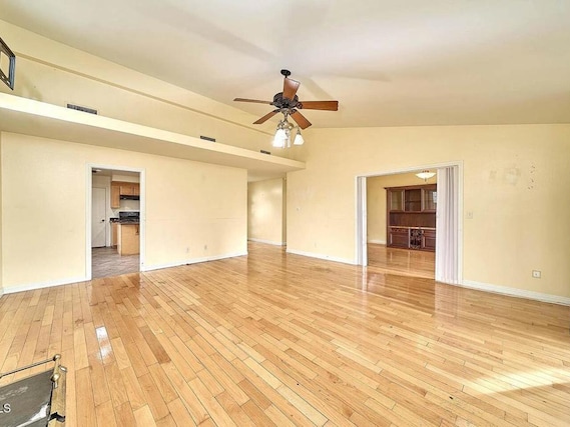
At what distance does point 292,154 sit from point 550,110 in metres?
5.00

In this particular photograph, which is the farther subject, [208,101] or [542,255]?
[208,101]

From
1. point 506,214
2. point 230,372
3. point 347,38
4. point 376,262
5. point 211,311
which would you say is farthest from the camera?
point 376,262

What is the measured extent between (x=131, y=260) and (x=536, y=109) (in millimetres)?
8040

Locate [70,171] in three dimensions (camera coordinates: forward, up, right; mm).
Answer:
(4070, 718, -3661)

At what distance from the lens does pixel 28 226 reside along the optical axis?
3.74 m

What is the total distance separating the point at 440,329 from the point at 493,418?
3.75ft

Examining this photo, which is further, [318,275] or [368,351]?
[318,275]

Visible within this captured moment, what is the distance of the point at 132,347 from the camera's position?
2.17 metres

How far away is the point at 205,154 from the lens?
4.91m

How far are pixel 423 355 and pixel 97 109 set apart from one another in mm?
5666

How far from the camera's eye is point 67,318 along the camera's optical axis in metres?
2.75

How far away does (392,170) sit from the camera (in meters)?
4.88

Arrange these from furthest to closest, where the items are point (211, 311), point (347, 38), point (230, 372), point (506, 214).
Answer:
point (506, 214), point (211, 311), point (347, 38), point (230, 372)

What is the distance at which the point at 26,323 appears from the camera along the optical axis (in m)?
2.64

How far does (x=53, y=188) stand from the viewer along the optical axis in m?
3.93

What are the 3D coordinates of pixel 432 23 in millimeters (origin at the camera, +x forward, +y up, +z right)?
(1801, 1478, 1147)

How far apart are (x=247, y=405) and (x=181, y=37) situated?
357 centimetres

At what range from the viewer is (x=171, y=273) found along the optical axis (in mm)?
4674

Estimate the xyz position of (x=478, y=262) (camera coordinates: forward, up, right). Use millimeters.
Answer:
(3837, -817, 3218)

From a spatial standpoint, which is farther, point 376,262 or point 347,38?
point 376,262

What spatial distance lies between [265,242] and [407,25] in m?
7.58

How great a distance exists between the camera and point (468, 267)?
3.93 metres
